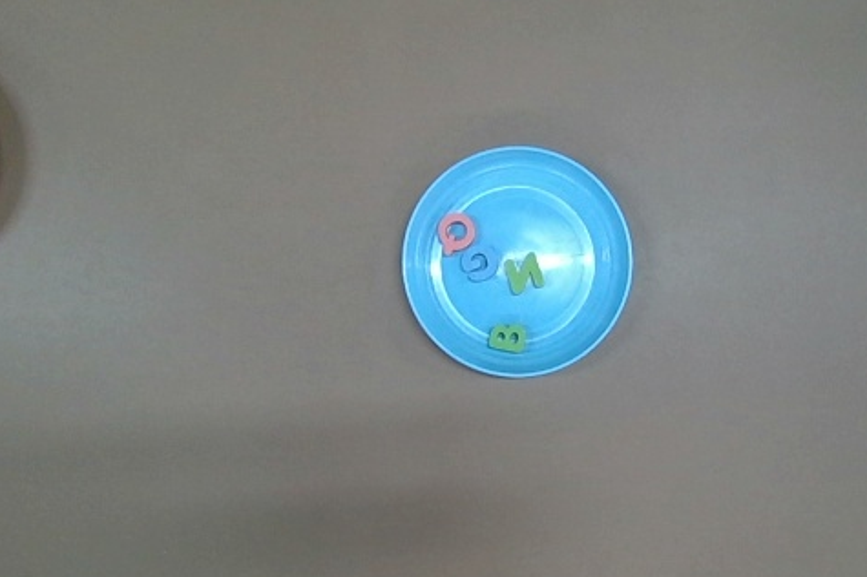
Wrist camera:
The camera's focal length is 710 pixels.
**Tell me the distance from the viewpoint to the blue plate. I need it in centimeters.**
62.4

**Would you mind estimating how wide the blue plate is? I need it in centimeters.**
19.7

